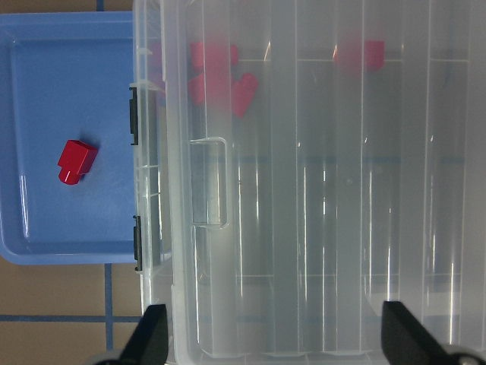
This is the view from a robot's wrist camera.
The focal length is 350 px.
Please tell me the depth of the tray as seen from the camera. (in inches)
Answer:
About 19.5 inches from the camera.
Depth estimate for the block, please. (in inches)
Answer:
Approximately 18.2 inches.
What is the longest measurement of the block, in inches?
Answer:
Probably 2.4 inches.
